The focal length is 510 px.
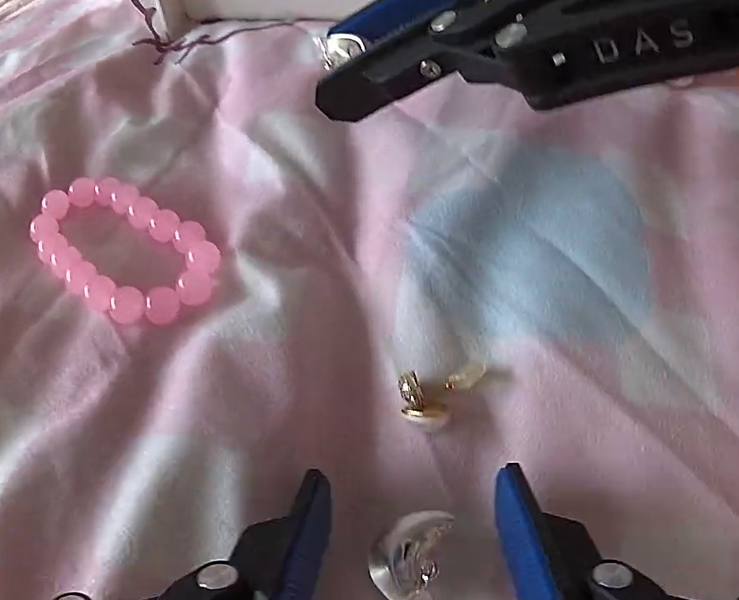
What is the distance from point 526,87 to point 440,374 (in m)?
0.084

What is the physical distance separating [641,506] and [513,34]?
0.119 meters

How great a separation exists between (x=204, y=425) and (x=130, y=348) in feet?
0.126

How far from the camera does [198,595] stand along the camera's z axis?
0.229 ft

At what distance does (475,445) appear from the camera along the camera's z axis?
0.435ft

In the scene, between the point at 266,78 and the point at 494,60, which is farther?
the point at 266,78

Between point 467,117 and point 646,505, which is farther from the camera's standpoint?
point 467,117

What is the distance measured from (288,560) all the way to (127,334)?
0.313 ft

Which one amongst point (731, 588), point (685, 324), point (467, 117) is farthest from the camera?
point (467, 117)

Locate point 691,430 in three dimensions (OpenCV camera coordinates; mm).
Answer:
(93, 36, 122)

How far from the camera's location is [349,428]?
133 mm

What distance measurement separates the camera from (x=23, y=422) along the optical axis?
12.2 cm

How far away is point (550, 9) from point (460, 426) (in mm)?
107

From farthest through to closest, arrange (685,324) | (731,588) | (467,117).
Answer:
(467,117) → (685,324) → (731,588)

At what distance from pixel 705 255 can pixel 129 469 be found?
0.197 m

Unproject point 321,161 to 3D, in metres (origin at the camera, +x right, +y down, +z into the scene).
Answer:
(-0.018, -0.053, 0.188)

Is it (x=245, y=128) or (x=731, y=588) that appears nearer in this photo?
(x=731, y=588)

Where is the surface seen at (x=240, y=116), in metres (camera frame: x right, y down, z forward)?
(-0.055, -0.079, 0.201)

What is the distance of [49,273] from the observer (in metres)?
0.156

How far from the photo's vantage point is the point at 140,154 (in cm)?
19.0

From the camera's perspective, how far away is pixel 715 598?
0.309ft

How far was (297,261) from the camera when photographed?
165 mm

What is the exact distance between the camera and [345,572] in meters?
0.109
